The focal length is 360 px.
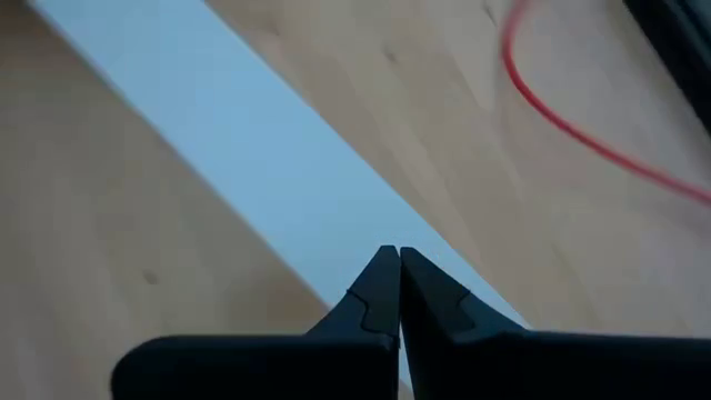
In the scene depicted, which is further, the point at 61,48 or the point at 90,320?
the point at 61,48

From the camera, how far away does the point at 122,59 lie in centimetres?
18.8

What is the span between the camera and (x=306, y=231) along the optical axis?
0.593ft

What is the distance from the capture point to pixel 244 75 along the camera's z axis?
0.635 feet

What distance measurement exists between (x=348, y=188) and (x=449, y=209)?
2.11 inches

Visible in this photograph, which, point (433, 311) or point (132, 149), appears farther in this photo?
point (132, 149)

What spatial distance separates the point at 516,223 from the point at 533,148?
0.148ft

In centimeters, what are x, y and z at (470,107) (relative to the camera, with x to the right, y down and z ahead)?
(6.2, -5.3, 20.3)

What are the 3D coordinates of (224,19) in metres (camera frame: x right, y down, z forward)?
(-0.074, -0.100, 0.200)

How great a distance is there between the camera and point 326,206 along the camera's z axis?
184 mm

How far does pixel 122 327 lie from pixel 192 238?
49 millimetres

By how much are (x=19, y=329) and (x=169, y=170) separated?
93 mm

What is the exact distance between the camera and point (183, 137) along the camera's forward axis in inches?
7.24

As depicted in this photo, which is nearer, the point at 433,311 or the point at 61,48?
the point at 433,311

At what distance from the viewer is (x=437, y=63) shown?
0.21 m

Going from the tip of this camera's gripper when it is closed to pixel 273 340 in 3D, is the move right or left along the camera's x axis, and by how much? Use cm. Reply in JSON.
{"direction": "left", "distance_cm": 2.0}

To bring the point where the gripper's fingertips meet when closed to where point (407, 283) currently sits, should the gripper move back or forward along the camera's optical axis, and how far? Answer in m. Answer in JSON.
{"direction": "back", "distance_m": 0.024}

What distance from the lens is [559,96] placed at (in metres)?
0.21

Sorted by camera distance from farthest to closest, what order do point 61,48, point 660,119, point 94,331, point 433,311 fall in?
point 660,119, point 61,48, point 94,331, point 433,311

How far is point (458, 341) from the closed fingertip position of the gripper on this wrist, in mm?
52

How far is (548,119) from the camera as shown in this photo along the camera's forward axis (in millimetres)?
207

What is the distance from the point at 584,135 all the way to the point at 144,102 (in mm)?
240

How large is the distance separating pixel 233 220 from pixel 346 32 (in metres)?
0.12

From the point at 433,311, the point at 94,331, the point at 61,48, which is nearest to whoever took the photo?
the point at 433,311

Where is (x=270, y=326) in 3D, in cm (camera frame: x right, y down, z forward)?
(-4.1, 5.8, 17.0)

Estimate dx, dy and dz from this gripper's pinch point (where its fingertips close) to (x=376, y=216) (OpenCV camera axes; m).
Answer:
(-0.002, -0.011, 0.076)

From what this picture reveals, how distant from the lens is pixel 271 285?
6.84 inches
